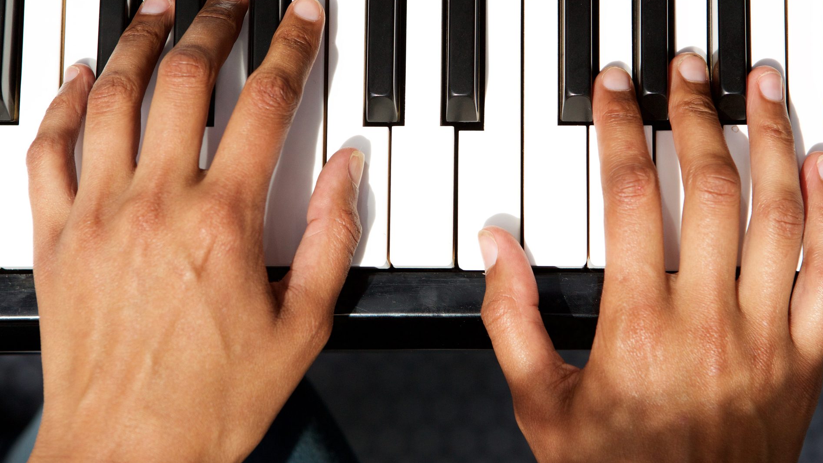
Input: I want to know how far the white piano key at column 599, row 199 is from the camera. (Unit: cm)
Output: 25.4 cm
